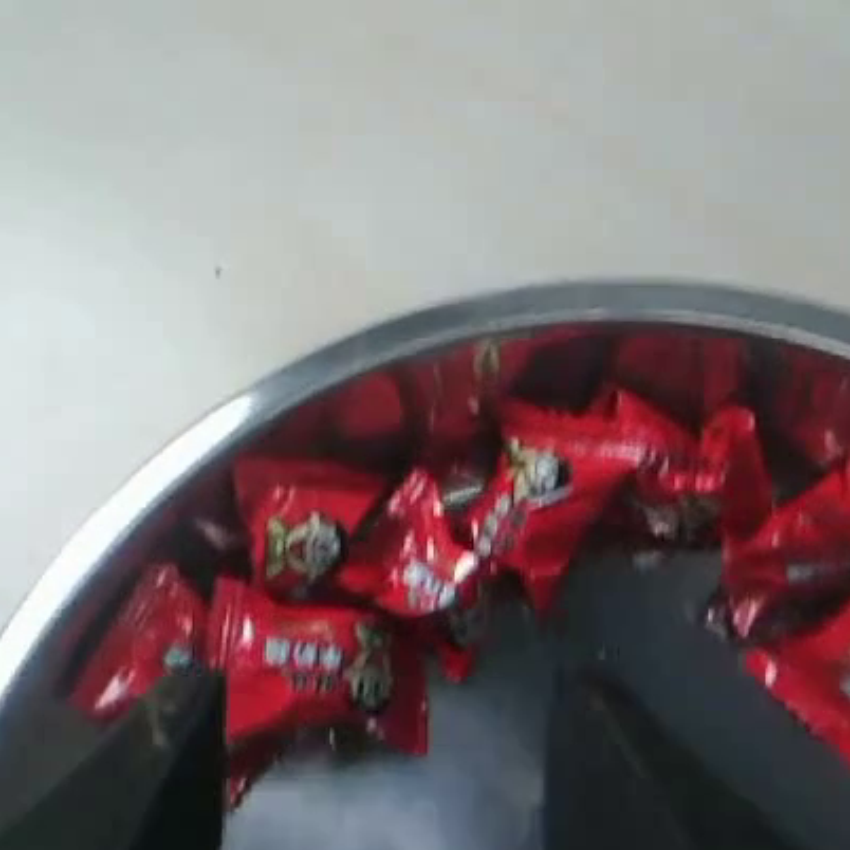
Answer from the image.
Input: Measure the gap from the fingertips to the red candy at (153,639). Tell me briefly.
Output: I'd put it at 3.2in.
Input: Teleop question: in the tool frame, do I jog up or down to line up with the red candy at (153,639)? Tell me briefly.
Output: Shift down.
